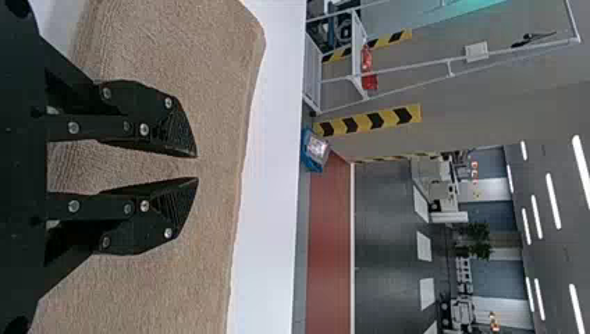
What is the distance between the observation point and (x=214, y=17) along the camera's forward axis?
1.058 feet

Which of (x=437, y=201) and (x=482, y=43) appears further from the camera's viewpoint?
(x=437, y=201)

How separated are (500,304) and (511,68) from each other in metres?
12.427

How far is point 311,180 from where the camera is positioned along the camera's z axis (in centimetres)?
239.8

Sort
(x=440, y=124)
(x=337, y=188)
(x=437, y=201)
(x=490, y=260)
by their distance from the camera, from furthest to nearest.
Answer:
(x=490, y=260) > (x=437, y=201) > (x=337, y=188) > (x=440, y=124)

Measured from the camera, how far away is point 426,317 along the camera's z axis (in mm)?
5963

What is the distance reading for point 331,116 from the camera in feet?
7.534

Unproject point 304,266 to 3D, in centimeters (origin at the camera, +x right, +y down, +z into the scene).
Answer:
(3.3, 72.6, 217.4)

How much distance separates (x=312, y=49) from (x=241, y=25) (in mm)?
2118

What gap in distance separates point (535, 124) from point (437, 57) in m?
0.799

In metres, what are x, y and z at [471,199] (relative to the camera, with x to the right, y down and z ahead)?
(7.147, 1.417, 12.518)

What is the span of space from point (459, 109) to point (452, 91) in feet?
0.405

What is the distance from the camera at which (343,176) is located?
300.6 cm

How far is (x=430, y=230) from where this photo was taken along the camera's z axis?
7739mm

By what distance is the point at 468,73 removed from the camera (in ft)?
6.148

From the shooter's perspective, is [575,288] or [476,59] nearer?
[476,59]

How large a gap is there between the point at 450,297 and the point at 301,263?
9330 millimetres

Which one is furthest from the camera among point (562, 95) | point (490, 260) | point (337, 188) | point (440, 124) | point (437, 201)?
point (490, 260)

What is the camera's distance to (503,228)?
11.693 meters

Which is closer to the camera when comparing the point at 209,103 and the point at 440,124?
the point at 209,103

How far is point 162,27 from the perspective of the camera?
26.7 cm

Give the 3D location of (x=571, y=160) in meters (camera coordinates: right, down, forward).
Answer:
(4.923, -0.091, 5.428)

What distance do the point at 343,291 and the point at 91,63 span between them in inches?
112.38
